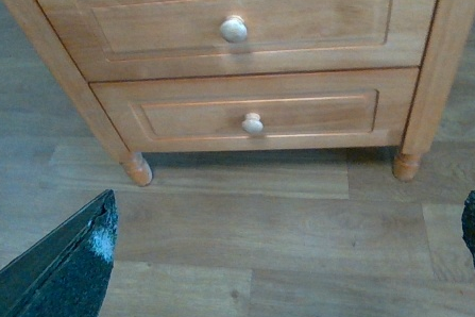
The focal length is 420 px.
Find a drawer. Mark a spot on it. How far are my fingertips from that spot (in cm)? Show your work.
Where the fingertips would meet: at (280, 201), depth ≈ 10.0 cm
Drawer: at (346, 109), depth ≈ 51.2 cm
Forward = object depth - fingertip depth = 51.2 - 10.0 = 41.2 cm
Right of the fingertips ≈ 11.3 cm
Down from the fingertips ≈ -1.9 cm
Straight-line distance = sqrt(forward^2 + right^2 + down^2) = sqrt(41.2^2 + 11.3^2 + (-1.9)^2) = 42.8 cm
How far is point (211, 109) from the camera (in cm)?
52.7
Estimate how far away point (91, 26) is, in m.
0.432
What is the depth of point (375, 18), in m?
0.404
